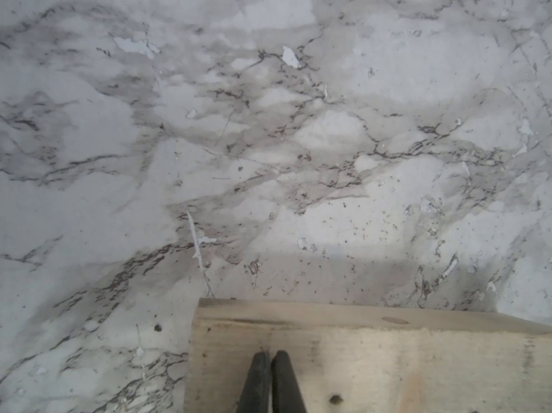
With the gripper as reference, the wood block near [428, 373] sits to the right.
